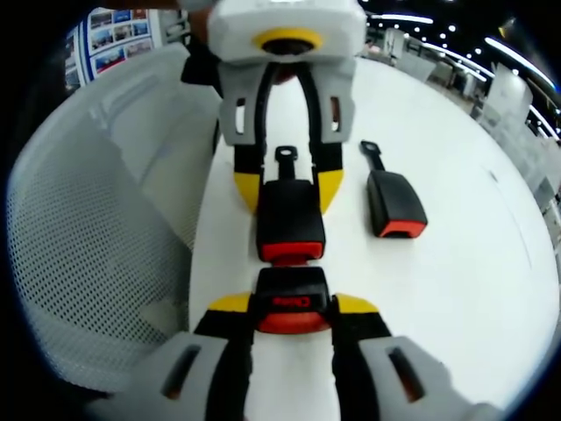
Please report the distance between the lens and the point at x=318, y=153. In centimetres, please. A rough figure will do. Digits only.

13

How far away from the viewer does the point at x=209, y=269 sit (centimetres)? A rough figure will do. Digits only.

14

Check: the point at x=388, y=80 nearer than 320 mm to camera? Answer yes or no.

no

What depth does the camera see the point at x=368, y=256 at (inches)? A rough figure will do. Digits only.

6

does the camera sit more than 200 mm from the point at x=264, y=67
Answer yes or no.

no

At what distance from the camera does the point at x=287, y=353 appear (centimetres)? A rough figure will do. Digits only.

11

